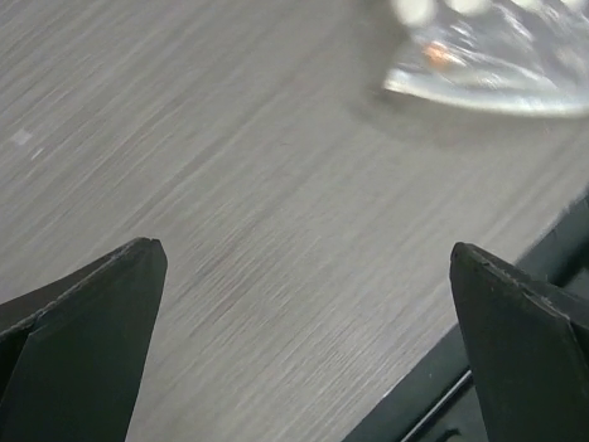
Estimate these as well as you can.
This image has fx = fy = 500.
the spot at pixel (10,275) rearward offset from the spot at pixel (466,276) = 24.0 centimetres
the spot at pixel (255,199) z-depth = 38.1 centimetres
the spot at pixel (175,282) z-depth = 37.7 centimetres
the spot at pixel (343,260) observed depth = 38.1 centimetres
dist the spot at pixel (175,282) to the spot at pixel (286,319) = 8.7 centimetres
